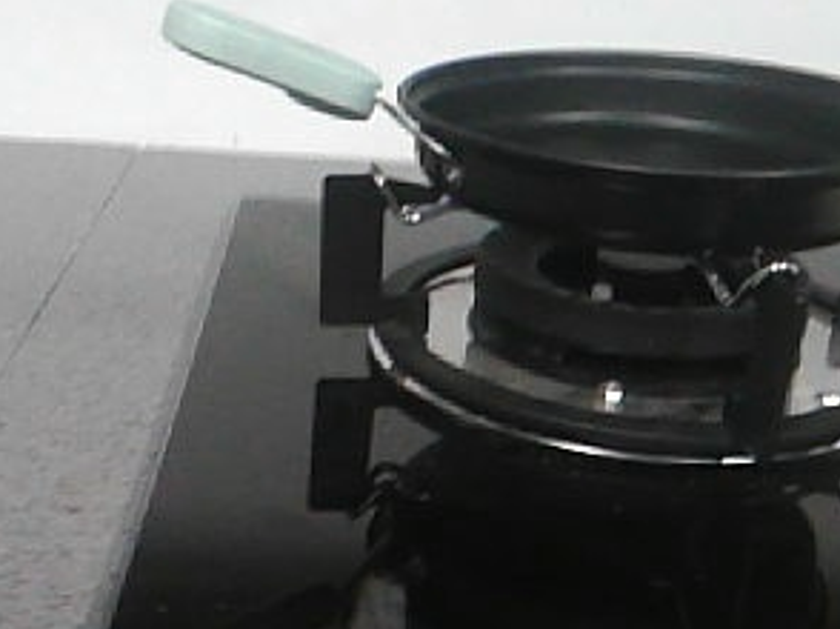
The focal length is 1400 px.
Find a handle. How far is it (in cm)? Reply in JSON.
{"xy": [315, 75], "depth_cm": 38.1}
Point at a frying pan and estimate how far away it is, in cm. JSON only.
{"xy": [698, 138], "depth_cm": 50.4}
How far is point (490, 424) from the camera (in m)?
0.413
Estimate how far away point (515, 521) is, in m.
0.371
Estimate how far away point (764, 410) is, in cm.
41.4
